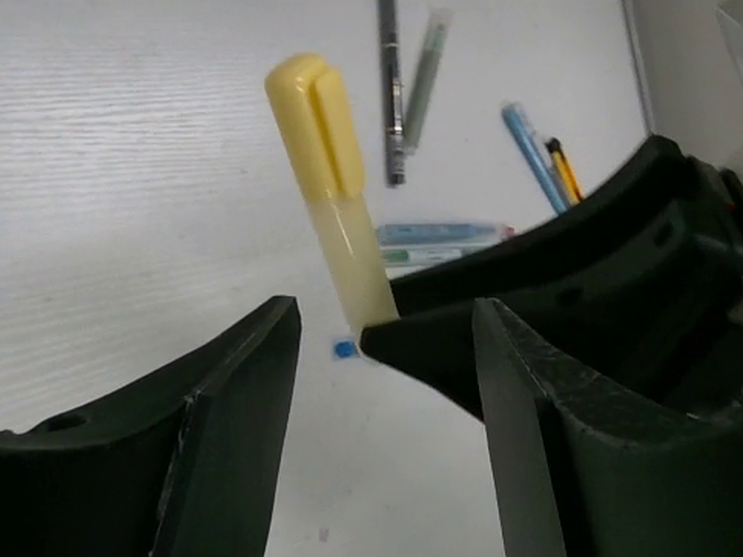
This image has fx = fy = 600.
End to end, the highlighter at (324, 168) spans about 9.8 cm.
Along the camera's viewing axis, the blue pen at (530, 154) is 48.8 cm out.
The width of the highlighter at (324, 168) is 2.1 cm.
